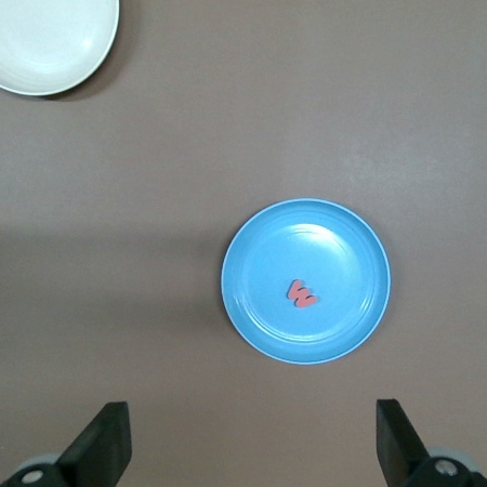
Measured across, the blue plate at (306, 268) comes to 0.20 m.
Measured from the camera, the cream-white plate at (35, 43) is 0.48 m away.
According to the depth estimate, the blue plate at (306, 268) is 0.51 m from the camera.
